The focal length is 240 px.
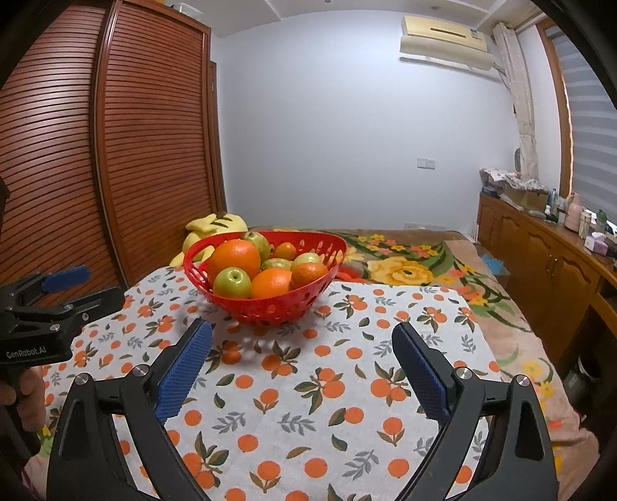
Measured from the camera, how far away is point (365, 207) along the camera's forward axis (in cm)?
211.3

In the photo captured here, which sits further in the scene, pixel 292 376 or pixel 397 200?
pixel 397 200

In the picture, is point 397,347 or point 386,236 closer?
point 397,347

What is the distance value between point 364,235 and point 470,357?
1.21 metres

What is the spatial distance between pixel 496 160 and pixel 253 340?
2.49 m

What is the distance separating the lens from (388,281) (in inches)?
37.68

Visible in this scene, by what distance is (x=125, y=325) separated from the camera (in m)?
0.33

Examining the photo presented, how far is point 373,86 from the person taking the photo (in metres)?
1.60

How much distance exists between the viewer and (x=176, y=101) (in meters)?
0.86

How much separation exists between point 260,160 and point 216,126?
57.0cm

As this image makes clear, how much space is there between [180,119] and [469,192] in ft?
7.69

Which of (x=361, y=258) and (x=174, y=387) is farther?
(x=361, y=258)

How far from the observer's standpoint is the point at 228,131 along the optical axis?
6.771ft

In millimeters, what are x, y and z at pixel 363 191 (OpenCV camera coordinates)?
(553, -581, 2054)

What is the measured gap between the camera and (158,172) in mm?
869

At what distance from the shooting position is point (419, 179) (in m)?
1.87

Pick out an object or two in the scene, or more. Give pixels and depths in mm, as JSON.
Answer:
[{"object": "red perforated basket", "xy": [270, 308], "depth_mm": 272}, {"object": "floral blanket", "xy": [405, 266], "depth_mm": 1057}]

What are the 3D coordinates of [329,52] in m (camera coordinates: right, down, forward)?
(0.245, -1.806, 1.525)
